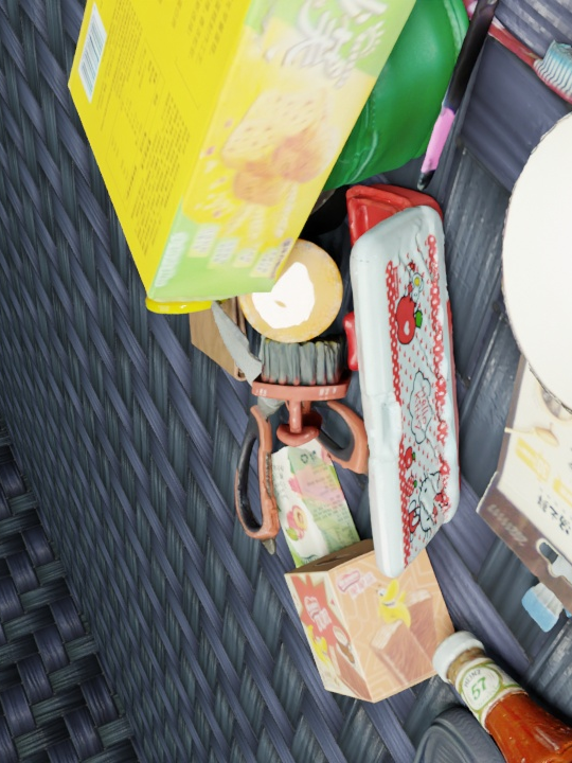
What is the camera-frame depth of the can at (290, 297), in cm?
59.9
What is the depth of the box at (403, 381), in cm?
56.1
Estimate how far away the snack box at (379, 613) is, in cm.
70.4
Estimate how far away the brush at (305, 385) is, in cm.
63.4
